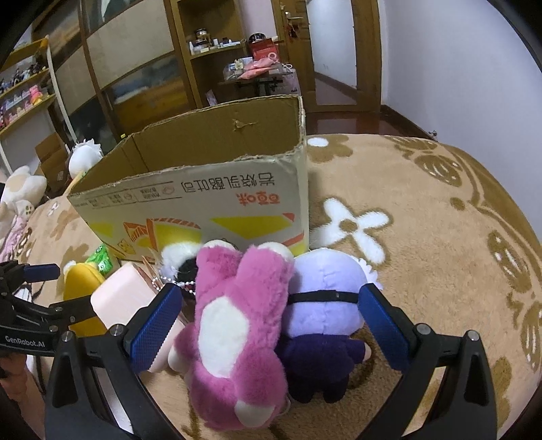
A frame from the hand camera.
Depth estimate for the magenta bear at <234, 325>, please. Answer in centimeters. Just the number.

9.1

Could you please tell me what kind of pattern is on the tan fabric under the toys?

The tan fabric has a floral pattern, with flowers in white and brown.

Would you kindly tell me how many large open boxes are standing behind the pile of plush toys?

There is one large open box behind the plush toys.

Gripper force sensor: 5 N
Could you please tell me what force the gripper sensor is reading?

The gripper force sensor is reading 5 N.

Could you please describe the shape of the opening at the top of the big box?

The opening of the box is rectangular.

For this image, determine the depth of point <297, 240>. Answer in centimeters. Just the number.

14.7

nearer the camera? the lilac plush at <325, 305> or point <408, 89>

lilac plush at <325, 305>

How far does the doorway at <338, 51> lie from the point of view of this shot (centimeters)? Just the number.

125.7

